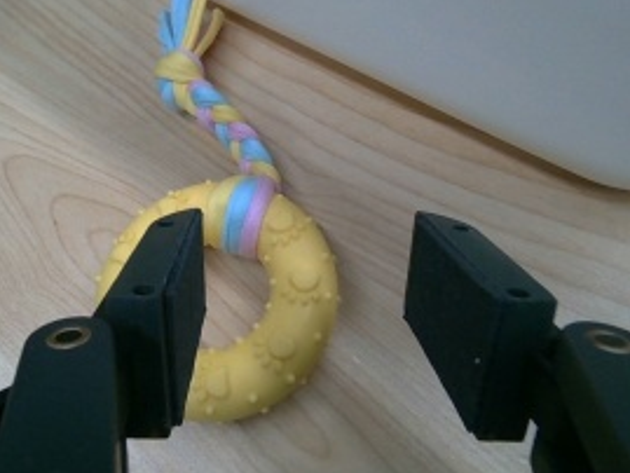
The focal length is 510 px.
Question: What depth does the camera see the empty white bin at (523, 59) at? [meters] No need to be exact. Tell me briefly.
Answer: Looking through the camera, the empty white bin at (523, 59) is about 0.13 m away.

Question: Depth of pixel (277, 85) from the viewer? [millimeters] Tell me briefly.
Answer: In camera coordinates, pixel (277, 85) has a depth of 192 mm.

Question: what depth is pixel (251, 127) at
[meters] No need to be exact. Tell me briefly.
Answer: The camera is separated from pixel (251, 127) by 0.17 m.

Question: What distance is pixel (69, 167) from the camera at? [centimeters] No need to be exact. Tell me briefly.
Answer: Pixel (69, 167) sits 18 cm from the camera.

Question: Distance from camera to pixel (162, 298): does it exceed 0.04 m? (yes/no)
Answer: Yes

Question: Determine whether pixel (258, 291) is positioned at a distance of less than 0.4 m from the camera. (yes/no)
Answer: Yes

